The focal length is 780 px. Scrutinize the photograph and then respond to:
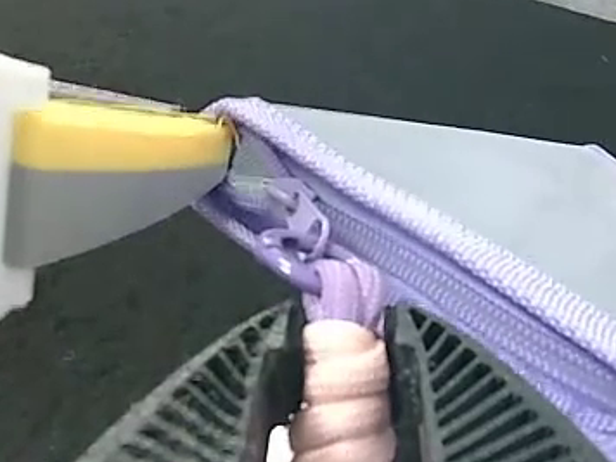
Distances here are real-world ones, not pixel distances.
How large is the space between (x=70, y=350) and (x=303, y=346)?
0.620 feet

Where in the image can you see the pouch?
[540,211]

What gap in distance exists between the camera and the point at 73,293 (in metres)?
0.32

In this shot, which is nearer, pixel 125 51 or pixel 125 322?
pixel 125 322

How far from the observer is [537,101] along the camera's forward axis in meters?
0.40

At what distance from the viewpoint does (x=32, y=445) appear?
272 millimetres

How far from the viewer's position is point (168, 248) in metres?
0.34

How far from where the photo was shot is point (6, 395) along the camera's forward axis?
0.29 m

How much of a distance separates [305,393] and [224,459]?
0.03 metres

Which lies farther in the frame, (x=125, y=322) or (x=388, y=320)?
(x=125, y=322)

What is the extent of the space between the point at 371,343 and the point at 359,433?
0.051 feet

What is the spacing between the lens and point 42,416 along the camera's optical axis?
0.28 m

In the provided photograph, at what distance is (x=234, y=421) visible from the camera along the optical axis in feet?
0.35

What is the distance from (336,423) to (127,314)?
0.20 meters

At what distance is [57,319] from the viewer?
1.025 ft

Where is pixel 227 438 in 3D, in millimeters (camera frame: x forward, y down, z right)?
(104, 27, -10)

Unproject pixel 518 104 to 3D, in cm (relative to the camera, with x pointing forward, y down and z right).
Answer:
(40.4, -6.7, 11.2)
